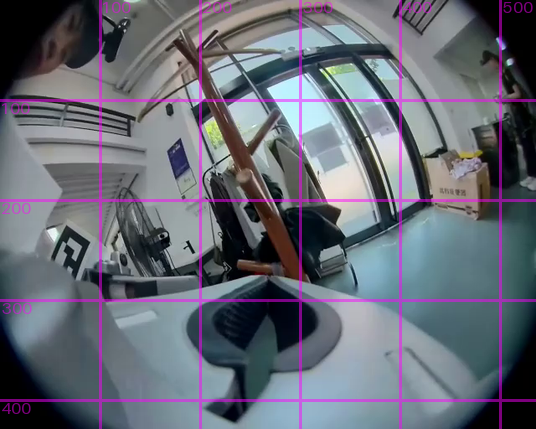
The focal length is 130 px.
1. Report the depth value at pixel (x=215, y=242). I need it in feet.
4.1 ft
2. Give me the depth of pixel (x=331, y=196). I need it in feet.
4.4 ft
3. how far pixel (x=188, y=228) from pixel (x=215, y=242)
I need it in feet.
1.5 ft
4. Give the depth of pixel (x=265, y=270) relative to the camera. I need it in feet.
0.7 ft
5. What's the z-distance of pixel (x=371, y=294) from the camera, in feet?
2.3 ft
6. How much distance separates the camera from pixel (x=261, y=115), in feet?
4.3 ft
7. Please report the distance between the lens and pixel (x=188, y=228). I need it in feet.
4.5 ft
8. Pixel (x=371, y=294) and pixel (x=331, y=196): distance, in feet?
3.4 ft
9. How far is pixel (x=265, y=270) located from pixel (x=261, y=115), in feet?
5.6 ft
